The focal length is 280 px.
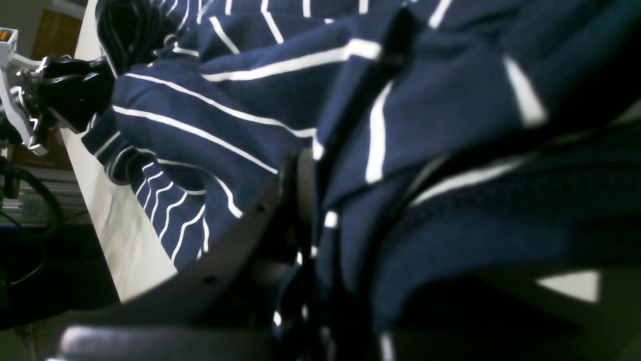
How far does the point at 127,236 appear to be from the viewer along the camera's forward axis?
30.2 centimetres

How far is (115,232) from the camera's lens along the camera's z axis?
0.336 metres
